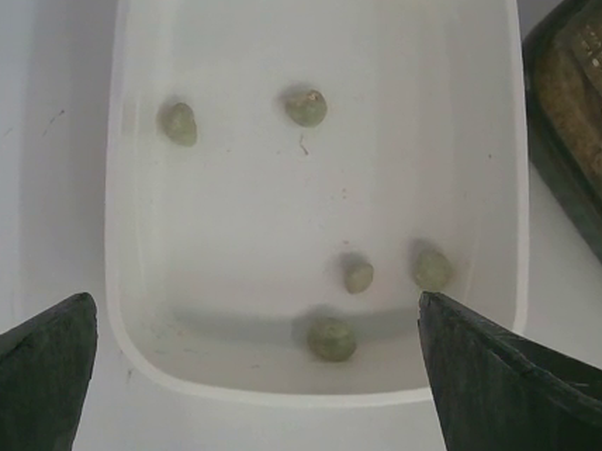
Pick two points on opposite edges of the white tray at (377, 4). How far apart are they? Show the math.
Actual size ≈ 27.8 cm
Edge pixels: (109, 152), (525, 152)
Size in the image = 525 − 109 = 416 px
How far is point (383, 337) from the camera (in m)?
0.425
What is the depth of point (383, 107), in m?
0.449
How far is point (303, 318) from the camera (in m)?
0.423
